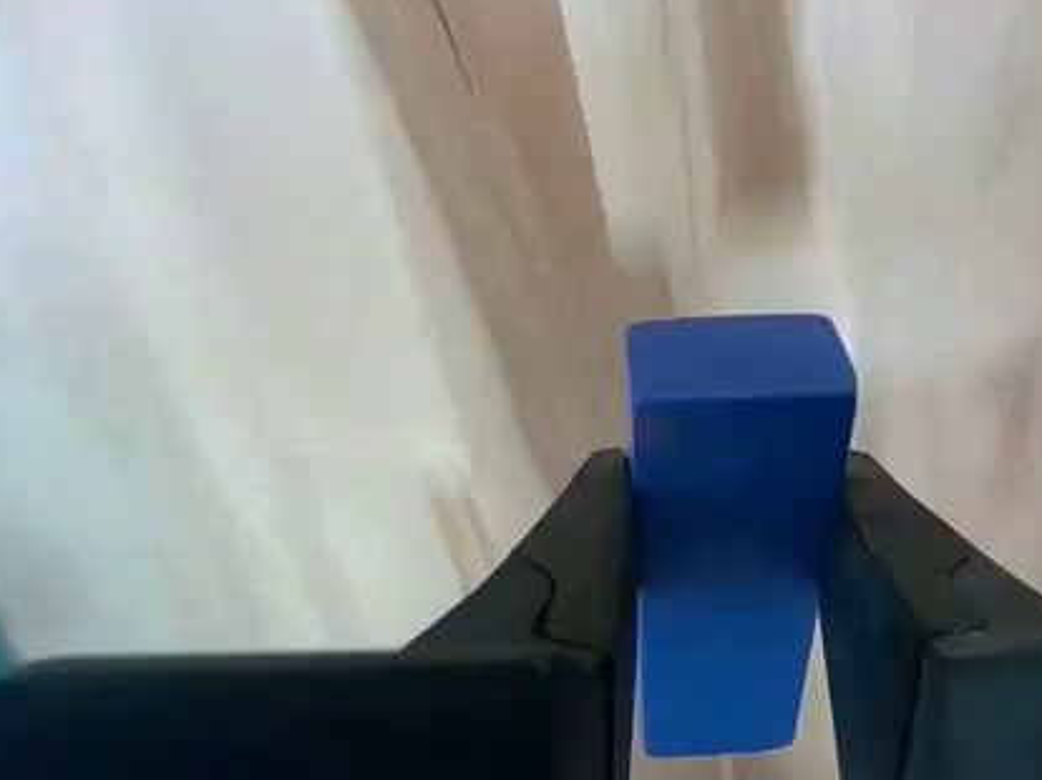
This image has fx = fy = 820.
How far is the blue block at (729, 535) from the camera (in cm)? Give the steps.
Actual size: about 2.0 cm
Endpoints: (637, 538), (835, 533)
Size in the image = sqrt((835 - 637)^2 + (538 - 533)^2) = 198 px
Depth = focal length * actual size / size in the image = 820 * 2.0 / 198 = 8.3 cm
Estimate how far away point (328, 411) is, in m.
0.184
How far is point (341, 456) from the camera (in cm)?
18.9
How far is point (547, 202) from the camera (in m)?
0.166
